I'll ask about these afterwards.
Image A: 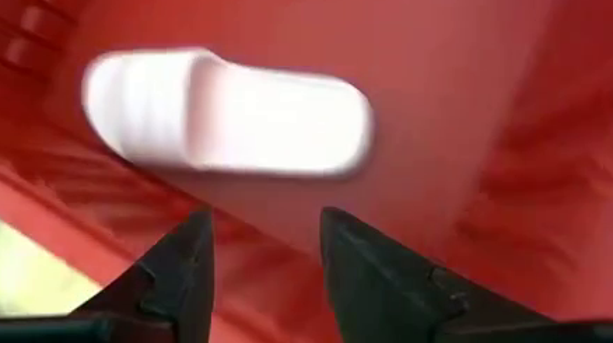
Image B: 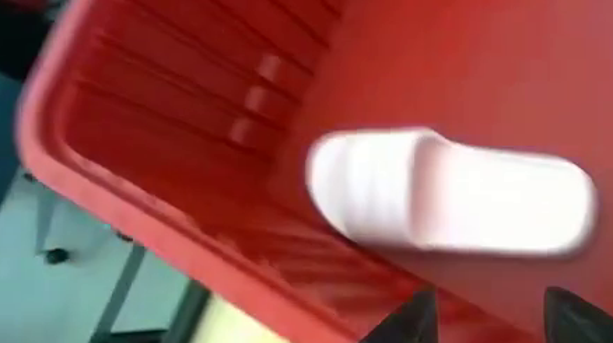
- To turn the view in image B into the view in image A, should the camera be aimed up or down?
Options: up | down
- down
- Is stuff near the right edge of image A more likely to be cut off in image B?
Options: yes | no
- yes
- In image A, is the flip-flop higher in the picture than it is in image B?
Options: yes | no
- yes
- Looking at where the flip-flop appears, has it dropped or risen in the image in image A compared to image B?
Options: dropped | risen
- risen
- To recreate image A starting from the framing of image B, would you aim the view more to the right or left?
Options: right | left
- right
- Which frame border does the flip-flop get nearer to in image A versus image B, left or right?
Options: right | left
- left
